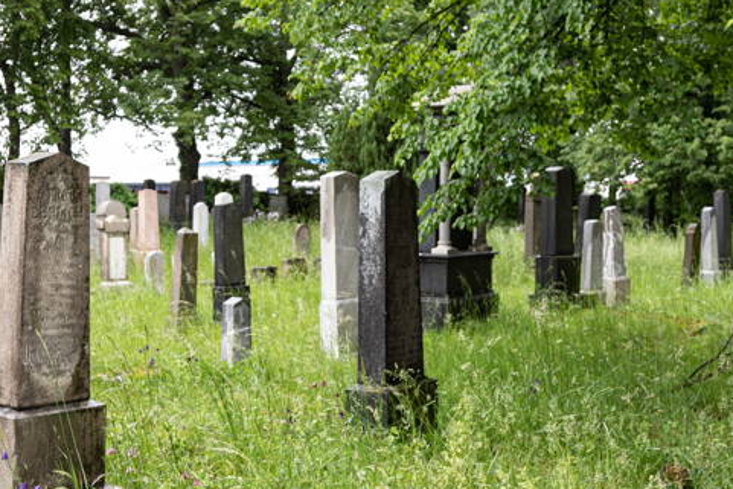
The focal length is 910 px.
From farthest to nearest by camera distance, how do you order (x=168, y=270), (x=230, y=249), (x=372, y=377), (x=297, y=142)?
(x=297, y=142) → (x=168, y=270) → (x=230, y=249) → (x=372, y=377)

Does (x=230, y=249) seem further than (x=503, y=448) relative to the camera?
Yes

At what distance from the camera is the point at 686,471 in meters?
4.91

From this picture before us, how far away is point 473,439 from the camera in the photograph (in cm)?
536

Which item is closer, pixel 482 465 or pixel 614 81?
pixel 482 465

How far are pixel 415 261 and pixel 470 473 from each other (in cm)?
196

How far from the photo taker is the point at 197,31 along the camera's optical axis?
28089 mm

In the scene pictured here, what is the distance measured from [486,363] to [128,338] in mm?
3726

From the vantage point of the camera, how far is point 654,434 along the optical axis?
6.03 meters

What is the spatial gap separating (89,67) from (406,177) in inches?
852

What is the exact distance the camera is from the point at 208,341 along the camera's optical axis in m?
9.22

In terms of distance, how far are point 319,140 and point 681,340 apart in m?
21.5

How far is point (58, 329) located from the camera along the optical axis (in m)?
4.79

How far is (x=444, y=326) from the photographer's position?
10160 millimetres

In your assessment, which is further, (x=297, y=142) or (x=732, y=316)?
(x=297, y=142)

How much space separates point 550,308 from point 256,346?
3908mm

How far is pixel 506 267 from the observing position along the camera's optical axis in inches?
630

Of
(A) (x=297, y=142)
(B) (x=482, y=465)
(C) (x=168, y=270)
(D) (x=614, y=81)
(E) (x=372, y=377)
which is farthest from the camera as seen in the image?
(A) (x=297, y=142)

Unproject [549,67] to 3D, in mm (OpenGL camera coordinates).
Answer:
(1389, 1349, -6936)

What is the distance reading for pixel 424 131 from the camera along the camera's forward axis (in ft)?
27.3

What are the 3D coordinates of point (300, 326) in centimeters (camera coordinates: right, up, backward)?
(-71, -88, -980)

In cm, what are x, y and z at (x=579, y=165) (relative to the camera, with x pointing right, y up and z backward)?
(701, 263, -3007)

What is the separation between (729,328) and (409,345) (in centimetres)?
589
